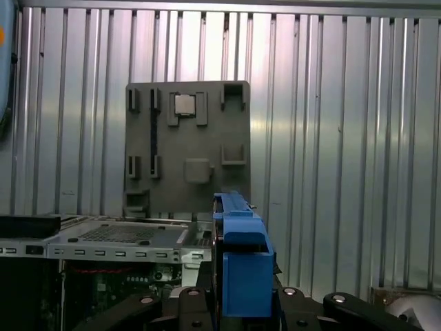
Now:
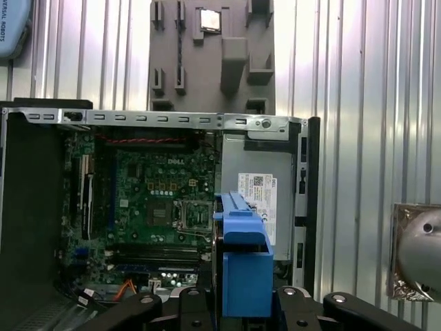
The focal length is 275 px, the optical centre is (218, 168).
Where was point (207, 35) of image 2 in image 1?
[181, 119]
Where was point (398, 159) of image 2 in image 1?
[376, 242]
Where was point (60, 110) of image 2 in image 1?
[22, 244]
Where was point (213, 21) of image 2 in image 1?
[188, 106]
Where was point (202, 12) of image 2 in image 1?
[177, 97]
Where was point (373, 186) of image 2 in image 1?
[350, 269]
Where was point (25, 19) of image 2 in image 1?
[4, 109]
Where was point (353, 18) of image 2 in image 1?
[331, 98]
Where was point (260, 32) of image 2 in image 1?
[235, 115]
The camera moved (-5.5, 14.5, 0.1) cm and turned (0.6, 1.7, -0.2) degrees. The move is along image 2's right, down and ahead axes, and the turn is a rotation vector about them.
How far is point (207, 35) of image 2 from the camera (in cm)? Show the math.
Same point in image 1: (181, 119)
Lens distortion: small
With the camera's turn undone = (181, 119) rotated by (-0.6, -1.7, 0.2) degrees = (173, 122)
Parallax in y = 122 - 35 = 87 px
Pixels from centre = 122 - 168 = -46 px
Depth = (focal length * move down - pixels from centre * move ahead) / parallax = (275 * 14.5 - (-46) * 0.1) / 87 = (3987.5 - (-4.6)) / 87 = 3992.1 / 87 = 45.9 cm
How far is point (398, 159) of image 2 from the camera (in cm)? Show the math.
Same point in image 1: (376, 242)
Lens distortion: small
With the camera's turn undone = (376, 242) rotated by (-0.6, -1.7, 0.2) degrees = (365, 244)
Parallax in y = 244 - 159 = 85 px
Pixels from centre = 244 - 168 = 76 px
Depth = (focal length * move down - pixels from centre * move ahead) / parallax = (275 * 14.5 - 76 * 0.1) / 85 = (3987.5 - 7.6) / 85 = 3979.9 / 85 = 46.8 cm
